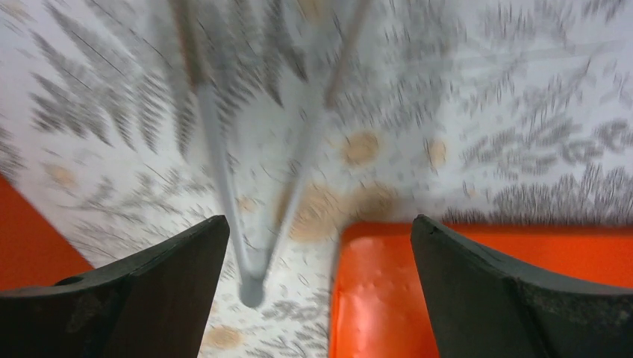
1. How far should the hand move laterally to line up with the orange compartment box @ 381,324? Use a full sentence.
The side-to-side move that centers the gripper on the orange compartment box @ 381,324 is 4.9 cm right.
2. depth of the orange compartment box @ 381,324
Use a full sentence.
The depth of the orange compartment box @ 381,324 is 25.2 cm.
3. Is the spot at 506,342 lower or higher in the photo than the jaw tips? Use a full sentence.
In the photo, the spot at 506,342 appears lower than the jaw tips.
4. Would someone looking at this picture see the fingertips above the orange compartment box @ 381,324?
Yes.
